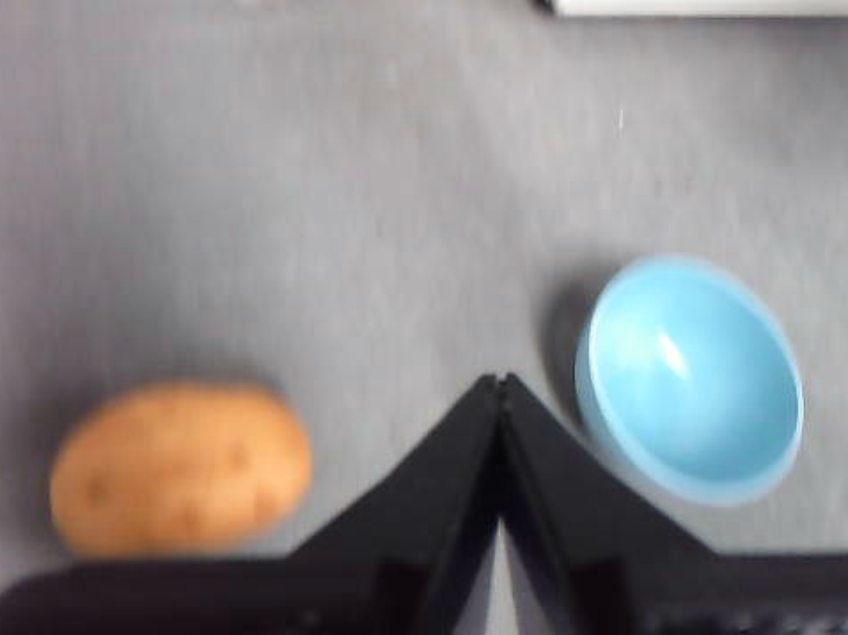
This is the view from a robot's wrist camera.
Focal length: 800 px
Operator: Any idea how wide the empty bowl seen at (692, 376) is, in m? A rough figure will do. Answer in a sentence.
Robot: The estimated width of the empty bowl seen at (692, 376) is 0.12 m.
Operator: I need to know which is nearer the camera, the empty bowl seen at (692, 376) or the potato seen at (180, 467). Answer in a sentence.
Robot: Out of the empty bowl seen at (692, 376) and the potato seen at (180, 467), closest to the camera is the potato.
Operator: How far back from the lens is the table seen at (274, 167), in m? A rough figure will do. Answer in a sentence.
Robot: The range from the camera to the table seen at (274, 167) is 0.43 m.
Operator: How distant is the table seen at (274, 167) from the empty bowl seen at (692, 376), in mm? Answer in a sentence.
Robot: Measured point to point, the empty bowl seen at (692, 376) and the table seen at (274, 167) are 255 mm apart.
